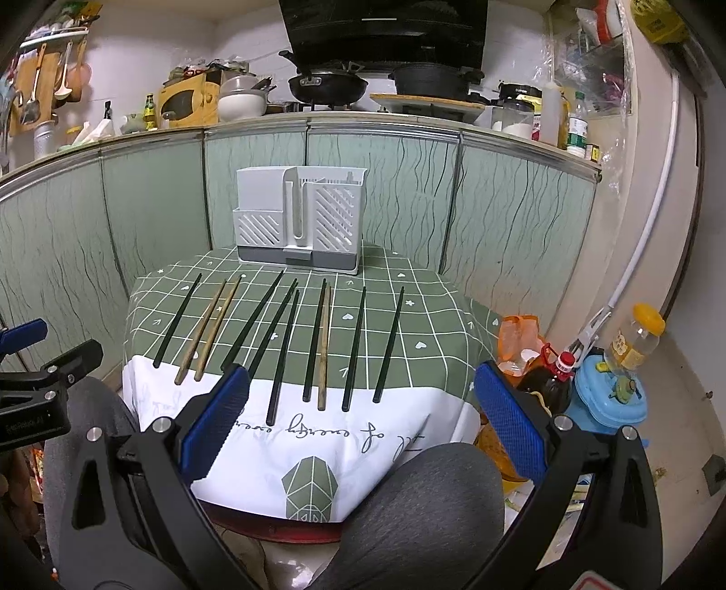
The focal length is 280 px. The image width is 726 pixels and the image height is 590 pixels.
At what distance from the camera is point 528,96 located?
684 mm

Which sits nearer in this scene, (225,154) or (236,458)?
(236,458)

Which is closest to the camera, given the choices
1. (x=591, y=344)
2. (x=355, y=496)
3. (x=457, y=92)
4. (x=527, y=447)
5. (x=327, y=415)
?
(x=527, y=447)

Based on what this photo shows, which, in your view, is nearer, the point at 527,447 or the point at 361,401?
the point at 527,447

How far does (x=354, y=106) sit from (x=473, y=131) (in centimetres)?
78.4

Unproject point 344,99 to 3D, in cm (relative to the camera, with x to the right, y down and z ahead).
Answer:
(-6.2, -74.0, 90.2)

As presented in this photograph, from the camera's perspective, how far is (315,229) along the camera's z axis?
0.466m

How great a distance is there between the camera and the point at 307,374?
29.5 cm

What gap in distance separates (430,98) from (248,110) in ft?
2.000

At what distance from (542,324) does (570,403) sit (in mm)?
333

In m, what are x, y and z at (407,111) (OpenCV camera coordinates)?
(0.178, -0.676, 0.894)

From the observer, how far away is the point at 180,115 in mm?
925

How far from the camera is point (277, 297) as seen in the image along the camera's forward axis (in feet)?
1.376

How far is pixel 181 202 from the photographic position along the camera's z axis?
32.31 inches

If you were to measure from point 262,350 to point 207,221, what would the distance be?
897 mm

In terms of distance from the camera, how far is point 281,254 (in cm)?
49.7

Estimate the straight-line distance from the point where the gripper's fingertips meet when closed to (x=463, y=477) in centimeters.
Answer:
13.6

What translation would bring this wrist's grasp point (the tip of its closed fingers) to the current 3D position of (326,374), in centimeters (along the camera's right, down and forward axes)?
(-3.9, 5.7, 17.1)

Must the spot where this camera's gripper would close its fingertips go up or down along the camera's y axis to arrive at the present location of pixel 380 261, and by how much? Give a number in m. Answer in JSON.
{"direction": "up", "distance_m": 0.095}

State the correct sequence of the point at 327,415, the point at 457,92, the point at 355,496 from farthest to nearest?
1. the point at 457,92
2. the point at 327,415
3. the point at 355,496

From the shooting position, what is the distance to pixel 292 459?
0.203 meters

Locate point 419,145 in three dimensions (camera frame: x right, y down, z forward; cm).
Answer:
(16.0, -39.0, 67.2)

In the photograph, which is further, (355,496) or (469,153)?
(469,153)

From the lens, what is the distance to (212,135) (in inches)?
31.59

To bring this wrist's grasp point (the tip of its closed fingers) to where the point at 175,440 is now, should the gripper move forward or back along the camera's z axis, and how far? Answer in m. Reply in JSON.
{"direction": "back", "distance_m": 0.071}

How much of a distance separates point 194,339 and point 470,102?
104.0 cm

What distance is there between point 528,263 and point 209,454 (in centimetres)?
86.1
